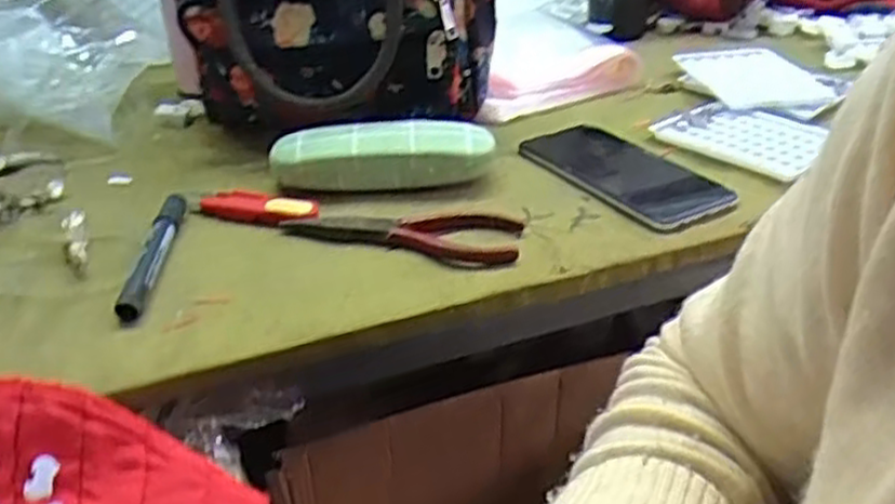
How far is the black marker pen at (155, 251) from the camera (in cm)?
50.7
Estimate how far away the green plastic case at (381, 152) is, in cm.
58.9
